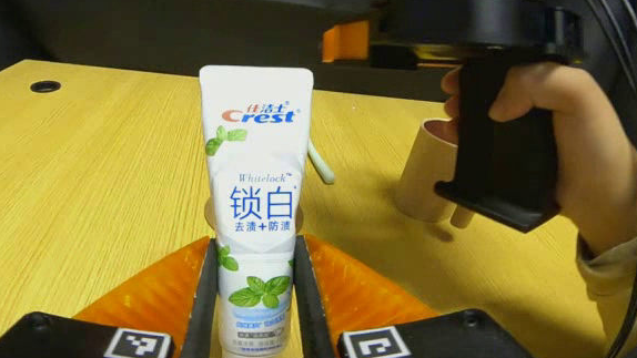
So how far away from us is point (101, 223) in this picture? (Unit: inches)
Close to 9.6 in.
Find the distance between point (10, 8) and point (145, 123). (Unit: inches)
The distance is about 16.5 in.
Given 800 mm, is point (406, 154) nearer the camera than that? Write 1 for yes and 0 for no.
1
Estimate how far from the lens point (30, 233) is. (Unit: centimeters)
20.4 cm.
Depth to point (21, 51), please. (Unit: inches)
Somewhere near 17.8 in.
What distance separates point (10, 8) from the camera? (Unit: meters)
0.384 m or so.
